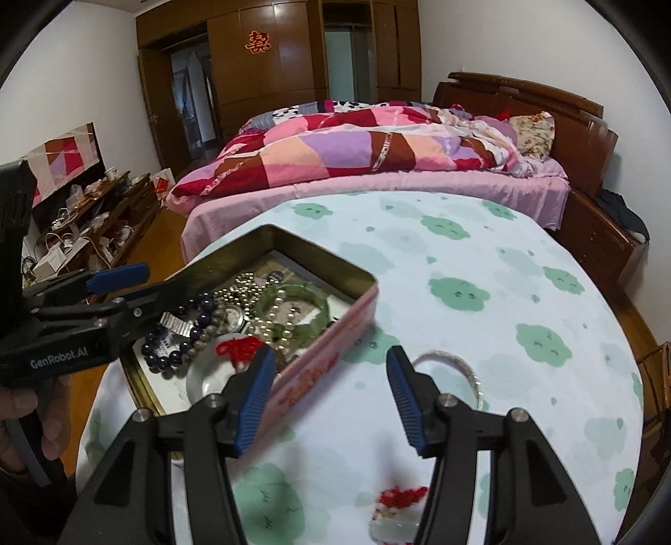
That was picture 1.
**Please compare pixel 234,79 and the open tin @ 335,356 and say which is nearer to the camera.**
The open tin @ 335,356.

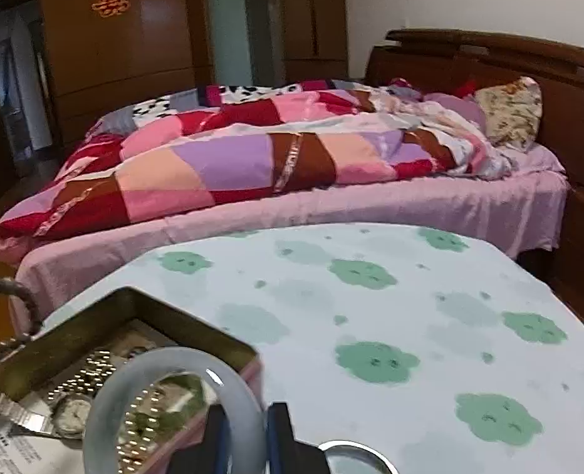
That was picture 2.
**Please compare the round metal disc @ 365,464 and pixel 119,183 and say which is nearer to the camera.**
The round metal disc @ 365,464.

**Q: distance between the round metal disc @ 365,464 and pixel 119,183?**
0.86 metres.

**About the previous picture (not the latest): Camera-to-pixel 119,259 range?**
1.31 metres.

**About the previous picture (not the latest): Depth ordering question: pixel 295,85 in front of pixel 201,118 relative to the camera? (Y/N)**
Y.

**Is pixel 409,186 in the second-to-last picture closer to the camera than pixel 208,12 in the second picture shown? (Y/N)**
Y.

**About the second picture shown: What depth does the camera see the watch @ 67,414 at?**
0.20 metres.

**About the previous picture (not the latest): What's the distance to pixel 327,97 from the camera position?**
2.35 metres.

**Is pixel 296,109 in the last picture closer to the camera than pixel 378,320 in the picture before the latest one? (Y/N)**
N.

